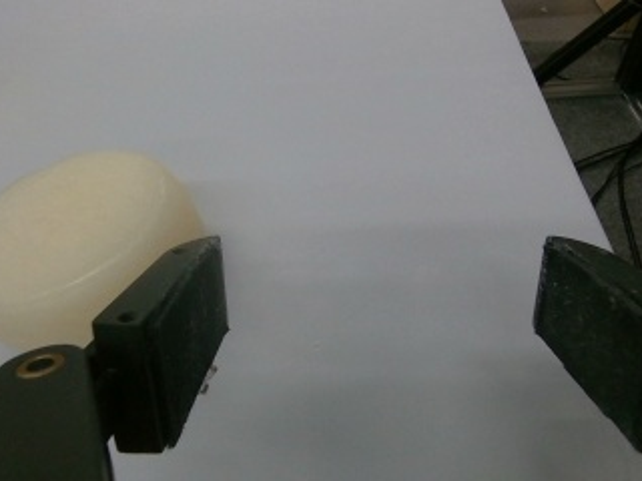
Operator: What's the camera depth reading for the point at column 313, row 67?
Options: 721 millimetres | 226 millimetres | 404 millimetres | 1287 millimetres
Robot: 226 millimetres
Operator: Find the depth of the point at column 267, row 311.
Options: 220 millimetres | 146 millimetres | 334 millimetres
Robot: 146 millimetres
Operator: Tell me how far into the scene the point at column 203, row 459 sits, measured from the camera.
Options: 121 millimetres | 177 millimetres
Robot: 121 millimetres
